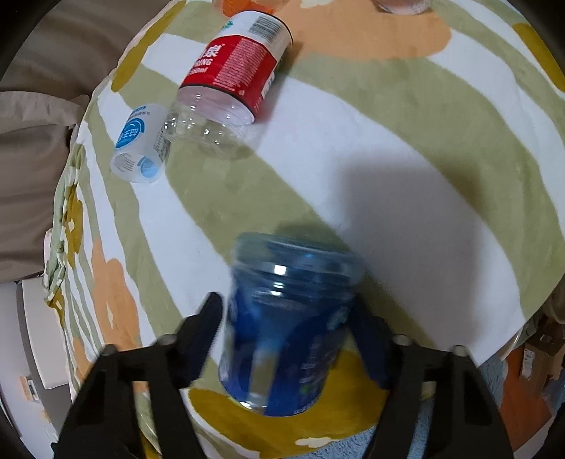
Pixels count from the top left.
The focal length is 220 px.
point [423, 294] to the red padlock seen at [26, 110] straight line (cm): not in view
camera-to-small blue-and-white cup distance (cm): 16.6
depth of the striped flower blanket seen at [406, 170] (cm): 10.5
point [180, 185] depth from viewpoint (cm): 18.1
